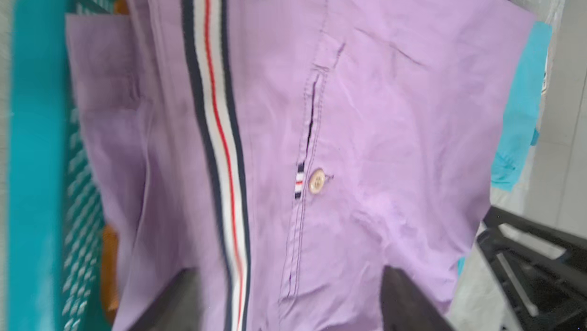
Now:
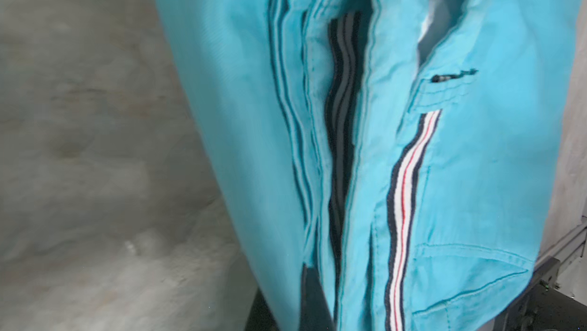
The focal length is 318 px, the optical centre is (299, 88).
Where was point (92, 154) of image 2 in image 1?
out of view
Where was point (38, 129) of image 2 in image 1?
out of view
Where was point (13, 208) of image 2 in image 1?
out of view
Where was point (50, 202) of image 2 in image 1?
out of view
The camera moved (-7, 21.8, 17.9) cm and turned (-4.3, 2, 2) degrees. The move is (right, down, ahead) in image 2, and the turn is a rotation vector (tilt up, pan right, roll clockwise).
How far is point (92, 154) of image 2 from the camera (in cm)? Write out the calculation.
Match in image 1: out of view, so can't triangulate
Depth ≈ 9.7 cm
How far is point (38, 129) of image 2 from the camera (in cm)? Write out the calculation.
Match in image 1: out of view, so can't triangulate
Depth ≈ 8.8 cm
